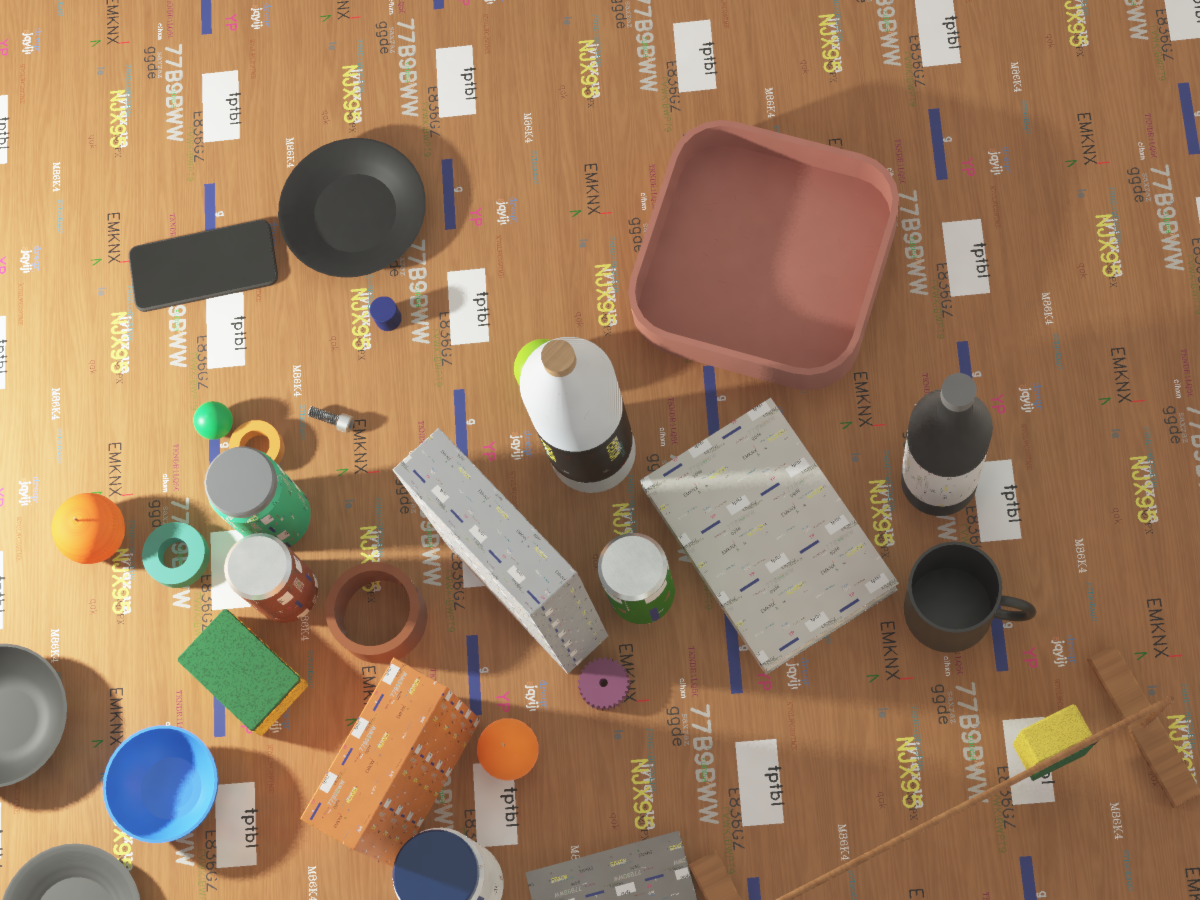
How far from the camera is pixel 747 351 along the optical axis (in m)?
2.173

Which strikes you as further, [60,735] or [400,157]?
[400,157]

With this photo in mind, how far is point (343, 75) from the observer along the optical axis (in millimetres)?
2305

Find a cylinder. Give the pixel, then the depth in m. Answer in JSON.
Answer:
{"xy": [385, 313], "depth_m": 2.193}

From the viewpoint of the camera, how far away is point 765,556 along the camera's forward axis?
2084mm

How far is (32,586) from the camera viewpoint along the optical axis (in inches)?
85.89

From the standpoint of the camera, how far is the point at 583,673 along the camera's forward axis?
208.6 centimetres

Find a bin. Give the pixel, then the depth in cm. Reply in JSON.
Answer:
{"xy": [764, 254], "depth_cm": 220.0}

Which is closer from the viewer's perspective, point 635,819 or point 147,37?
point 635,819

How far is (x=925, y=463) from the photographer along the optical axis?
1951mm

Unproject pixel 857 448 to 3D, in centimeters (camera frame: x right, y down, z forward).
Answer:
(25.9, -0.2, 213.7)

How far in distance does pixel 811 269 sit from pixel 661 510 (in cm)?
30.4

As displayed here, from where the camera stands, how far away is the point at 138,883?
2088mm

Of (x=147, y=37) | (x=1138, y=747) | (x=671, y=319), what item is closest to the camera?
(x=1138, y=747)

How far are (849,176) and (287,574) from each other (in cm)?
71.4

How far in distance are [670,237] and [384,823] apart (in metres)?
0.684

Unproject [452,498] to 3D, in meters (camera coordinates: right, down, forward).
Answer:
(-0.129, 0.042, 1.856)

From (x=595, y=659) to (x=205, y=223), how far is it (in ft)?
2.101

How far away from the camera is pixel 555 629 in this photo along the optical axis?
1.925 meters
